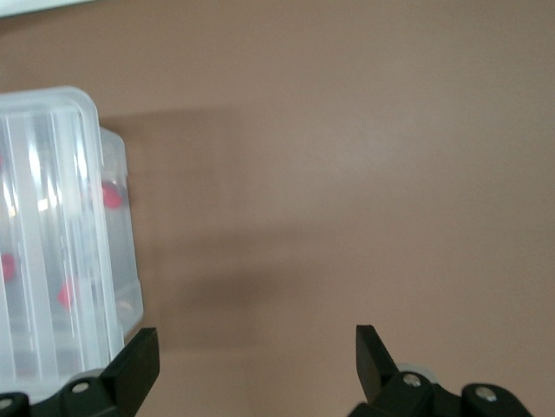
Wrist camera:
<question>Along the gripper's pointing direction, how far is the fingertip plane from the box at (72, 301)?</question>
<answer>The box at (72, 301): 265 millimeters.</answer>
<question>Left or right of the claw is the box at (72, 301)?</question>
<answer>That's left.</answer>
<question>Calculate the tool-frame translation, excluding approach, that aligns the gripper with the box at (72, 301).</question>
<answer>You'd move 258 millimeters left and 92 millimeters down.</answer>
